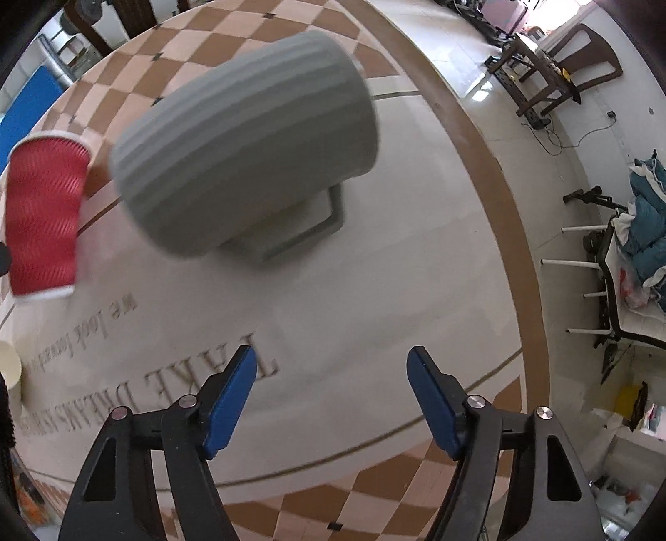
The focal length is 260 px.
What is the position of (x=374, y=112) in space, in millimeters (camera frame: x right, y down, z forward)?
(17, -66, 82)

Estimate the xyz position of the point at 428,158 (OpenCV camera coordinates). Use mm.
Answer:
(71, -90, 161)

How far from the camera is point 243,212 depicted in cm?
9.7

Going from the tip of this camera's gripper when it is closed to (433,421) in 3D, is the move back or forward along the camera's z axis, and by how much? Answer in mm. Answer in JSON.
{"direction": "back", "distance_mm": 51}

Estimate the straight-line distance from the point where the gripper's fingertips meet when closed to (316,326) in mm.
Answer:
26

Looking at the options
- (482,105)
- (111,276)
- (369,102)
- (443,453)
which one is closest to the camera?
(369,102)

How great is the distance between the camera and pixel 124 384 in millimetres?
135

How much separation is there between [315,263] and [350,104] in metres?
0.093

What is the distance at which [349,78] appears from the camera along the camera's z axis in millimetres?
71

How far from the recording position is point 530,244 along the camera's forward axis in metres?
0.170

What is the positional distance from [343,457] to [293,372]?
76 millimetres

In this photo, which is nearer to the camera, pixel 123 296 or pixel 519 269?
pixel 123 296

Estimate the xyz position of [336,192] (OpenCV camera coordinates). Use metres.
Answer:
(0.003, -0.050, 0.136)

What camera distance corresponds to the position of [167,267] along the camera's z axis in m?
0.141

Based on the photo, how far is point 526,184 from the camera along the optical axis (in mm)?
1011

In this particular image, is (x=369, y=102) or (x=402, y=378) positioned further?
(x=402, y=378)

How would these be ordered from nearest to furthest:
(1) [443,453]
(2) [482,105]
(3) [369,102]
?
(3) [369,102] < (1) [443,453] < (2) [482,105]

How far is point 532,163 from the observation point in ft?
3.368

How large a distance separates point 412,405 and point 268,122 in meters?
0.179

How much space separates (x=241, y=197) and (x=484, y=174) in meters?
0.182

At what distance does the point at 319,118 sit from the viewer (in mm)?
78

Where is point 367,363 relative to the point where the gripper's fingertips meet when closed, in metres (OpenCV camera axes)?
(0.022, 0.013, 0.025)

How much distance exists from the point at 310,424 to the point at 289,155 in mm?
153

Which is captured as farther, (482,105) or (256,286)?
(482,105)

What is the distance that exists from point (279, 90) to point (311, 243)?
9.3 cm

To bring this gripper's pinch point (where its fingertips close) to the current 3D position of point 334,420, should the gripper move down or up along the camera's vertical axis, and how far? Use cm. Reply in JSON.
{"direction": "down", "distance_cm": 5.3}

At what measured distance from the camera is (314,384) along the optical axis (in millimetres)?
150
